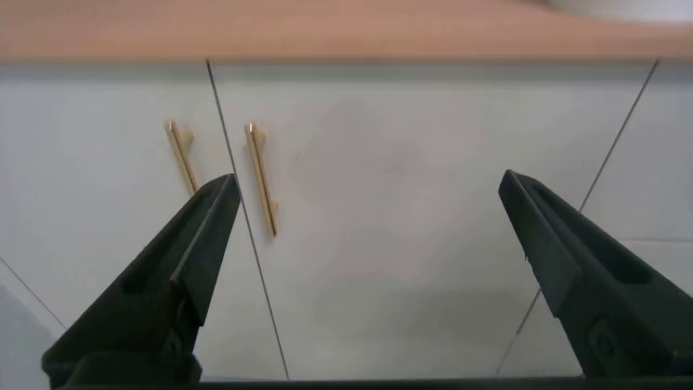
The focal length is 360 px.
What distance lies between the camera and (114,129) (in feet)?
1.184

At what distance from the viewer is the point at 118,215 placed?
1.464 feet

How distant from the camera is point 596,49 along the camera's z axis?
0.904 ft

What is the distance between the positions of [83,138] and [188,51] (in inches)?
6.87

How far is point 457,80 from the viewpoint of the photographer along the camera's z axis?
0.304 m

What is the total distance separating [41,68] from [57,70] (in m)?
0.015

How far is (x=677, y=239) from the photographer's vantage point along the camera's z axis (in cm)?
41.7

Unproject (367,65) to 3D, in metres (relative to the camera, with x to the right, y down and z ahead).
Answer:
(0.021, -0.116, 0.300)

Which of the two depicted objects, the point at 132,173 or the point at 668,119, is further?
the point at 132,173

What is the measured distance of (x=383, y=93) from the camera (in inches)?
12.46

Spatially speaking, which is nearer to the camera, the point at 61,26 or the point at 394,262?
the point at 61,26

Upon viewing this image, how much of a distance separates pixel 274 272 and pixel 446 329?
0.301 metres

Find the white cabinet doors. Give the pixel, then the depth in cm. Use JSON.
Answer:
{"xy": [433, 217], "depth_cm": 41.2}

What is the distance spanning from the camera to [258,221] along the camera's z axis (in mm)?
437

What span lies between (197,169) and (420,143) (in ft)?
0.800

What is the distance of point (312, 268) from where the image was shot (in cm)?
49.0

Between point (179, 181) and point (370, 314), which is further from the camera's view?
point (370, 314)

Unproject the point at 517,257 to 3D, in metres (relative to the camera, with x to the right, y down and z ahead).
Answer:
(0.224, 0.074, 0.448)
